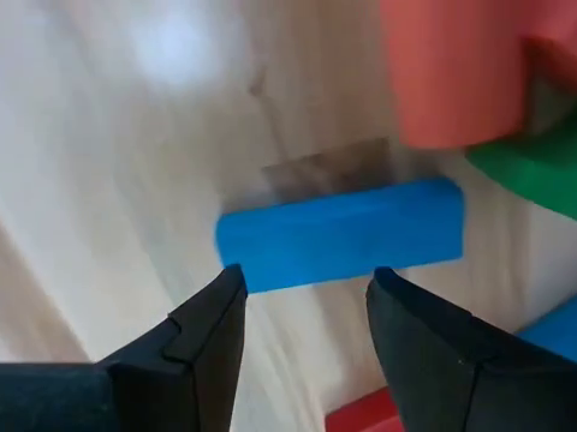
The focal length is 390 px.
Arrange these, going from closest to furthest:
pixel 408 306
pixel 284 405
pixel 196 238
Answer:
1. pixel 408 306
2. pixel 196 238
3. pixel 284 405

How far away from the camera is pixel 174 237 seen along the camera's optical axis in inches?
5.18

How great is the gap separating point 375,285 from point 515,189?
0.044 meters

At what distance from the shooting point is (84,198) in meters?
0.122

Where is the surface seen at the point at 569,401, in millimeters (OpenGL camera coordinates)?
(31, -21, -44)

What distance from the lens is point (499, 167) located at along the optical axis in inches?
4.15

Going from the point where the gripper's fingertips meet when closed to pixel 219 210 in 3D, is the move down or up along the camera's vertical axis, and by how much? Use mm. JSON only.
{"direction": "up", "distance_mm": 22}

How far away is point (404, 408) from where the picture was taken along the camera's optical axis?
0.084m

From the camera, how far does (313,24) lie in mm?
105

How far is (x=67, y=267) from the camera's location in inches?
5.25

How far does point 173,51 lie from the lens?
0.104 meters

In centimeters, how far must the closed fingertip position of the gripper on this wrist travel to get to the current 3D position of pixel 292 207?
2.5

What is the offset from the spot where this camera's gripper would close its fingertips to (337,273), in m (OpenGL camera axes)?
(0.011, 0.002, -0.014)

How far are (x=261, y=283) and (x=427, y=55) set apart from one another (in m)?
0.078

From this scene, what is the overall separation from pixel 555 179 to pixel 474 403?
2.59 inches

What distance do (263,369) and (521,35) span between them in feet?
0.474

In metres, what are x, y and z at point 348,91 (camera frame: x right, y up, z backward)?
(0.017, 0.036, -0.114)

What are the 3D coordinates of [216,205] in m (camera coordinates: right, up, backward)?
(-0.024, 0.003, -0.127)

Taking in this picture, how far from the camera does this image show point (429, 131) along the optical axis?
0.095 m

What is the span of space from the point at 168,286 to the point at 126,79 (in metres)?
0.073

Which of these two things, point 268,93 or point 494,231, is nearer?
point 268,93

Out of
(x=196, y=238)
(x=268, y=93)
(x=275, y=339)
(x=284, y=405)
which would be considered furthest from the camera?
(x=284, y=405)

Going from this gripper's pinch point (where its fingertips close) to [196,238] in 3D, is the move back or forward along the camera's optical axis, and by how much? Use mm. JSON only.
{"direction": "forward", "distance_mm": 23}

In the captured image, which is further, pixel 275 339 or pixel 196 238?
pixel 275 339

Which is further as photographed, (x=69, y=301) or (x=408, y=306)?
(x=69, y=301)

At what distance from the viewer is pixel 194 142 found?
117 millimetres

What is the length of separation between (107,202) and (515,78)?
118 mm
